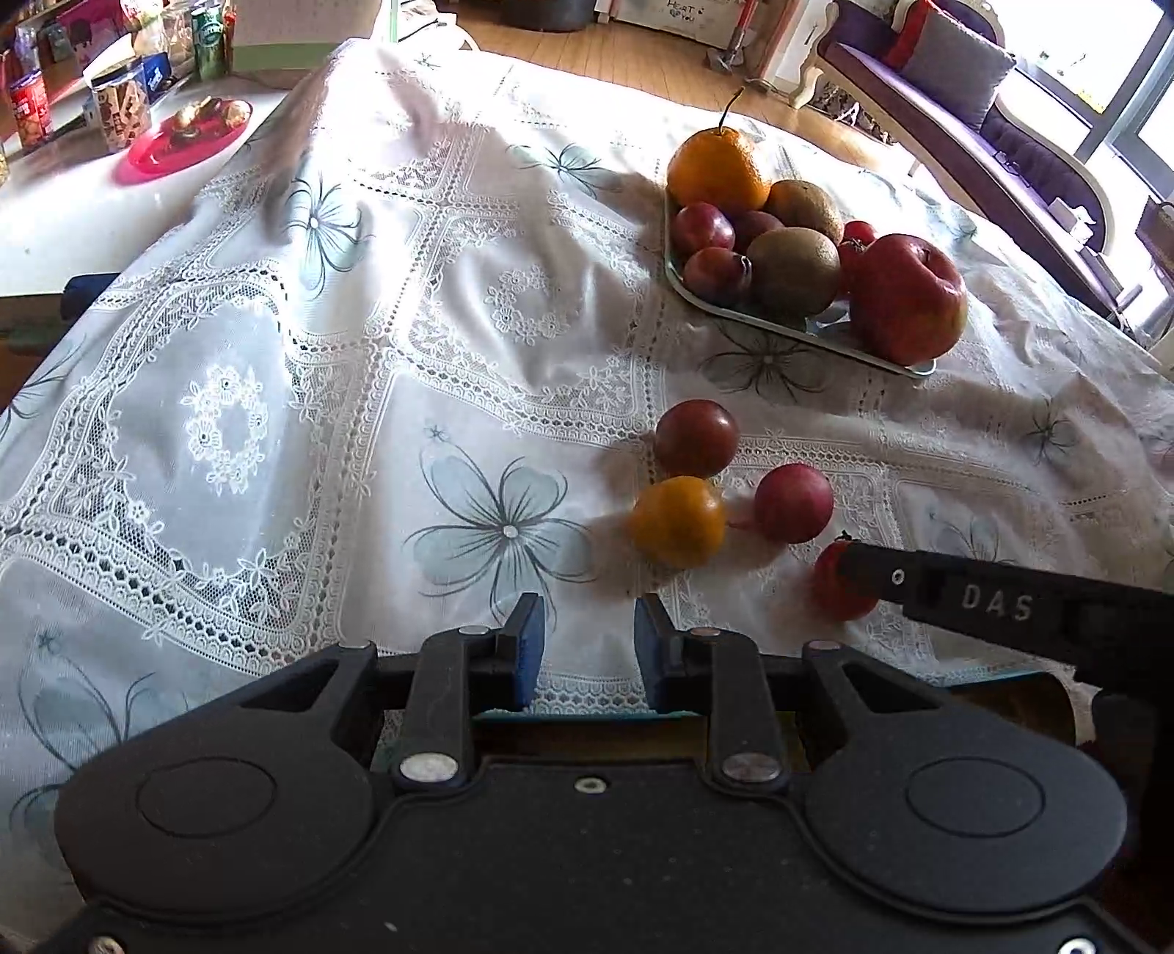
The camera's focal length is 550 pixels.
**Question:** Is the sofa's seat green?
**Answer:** No, the sofa's seat is purple.

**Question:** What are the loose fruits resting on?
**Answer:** They are on a white tablecloth with lace and flower patterns.

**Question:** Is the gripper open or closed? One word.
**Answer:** Open

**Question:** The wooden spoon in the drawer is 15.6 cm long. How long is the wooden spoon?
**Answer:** The wooden spoon is 15.6 cm long.

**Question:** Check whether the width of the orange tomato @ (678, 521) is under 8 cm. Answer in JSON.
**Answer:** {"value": true}

